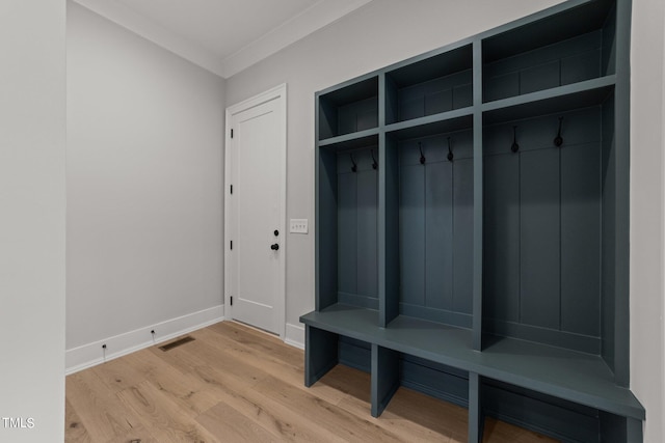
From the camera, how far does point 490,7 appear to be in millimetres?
1619

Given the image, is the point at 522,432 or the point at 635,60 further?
the point at 522,432

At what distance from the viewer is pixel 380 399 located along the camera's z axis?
1616 millimetres

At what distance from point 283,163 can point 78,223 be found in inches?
65.6

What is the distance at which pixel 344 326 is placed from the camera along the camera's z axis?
1714 millimetres

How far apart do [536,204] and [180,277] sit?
3.00 metres

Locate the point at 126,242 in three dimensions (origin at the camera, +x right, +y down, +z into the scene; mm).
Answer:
(-1801, 181, 2406)

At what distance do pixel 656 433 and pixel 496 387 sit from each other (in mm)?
714

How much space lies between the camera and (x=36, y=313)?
475 mm

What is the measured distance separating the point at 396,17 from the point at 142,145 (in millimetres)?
2367

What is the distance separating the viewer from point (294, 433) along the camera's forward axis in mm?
1467

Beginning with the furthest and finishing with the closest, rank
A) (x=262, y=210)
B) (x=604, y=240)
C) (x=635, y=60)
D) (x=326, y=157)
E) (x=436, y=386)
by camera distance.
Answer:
1. (x=262, y=210)
2. (x=326, y=157)
3. (x=436, y=386)
4. (x=604, y=240)
5. (x=635, y=60)

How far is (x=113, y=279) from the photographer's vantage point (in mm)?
2334

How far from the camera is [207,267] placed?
3002mm

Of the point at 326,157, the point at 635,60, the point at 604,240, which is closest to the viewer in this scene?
the point at 635,60

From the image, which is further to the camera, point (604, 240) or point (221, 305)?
point (221, 305)

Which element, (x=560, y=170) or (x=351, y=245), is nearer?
(x=560, y=170)

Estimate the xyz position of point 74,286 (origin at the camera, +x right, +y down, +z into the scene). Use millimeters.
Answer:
(-1982, 502, 2115)

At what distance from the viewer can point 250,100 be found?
2.86 metres

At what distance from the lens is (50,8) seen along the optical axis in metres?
0.50

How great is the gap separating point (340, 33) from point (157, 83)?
5.83ft

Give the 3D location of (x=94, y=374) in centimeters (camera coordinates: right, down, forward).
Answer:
(-177, 113, 205)

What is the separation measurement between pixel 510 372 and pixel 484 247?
0.66 metres
